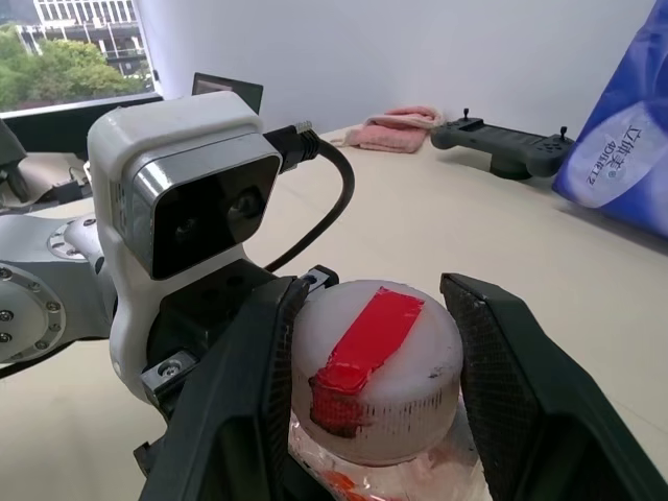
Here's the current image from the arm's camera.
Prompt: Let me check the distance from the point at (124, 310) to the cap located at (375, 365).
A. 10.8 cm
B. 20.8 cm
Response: A

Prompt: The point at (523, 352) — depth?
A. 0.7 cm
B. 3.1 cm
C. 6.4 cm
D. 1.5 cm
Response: C

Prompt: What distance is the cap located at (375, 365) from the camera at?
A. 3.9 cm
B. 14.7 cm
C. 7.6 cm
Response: C

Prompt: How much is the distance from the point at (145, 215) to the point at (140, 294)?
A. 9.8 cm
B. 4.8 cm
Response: B

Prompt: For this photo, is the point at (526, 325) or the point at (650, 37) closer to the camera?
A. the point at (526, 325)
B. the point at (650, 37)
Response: A

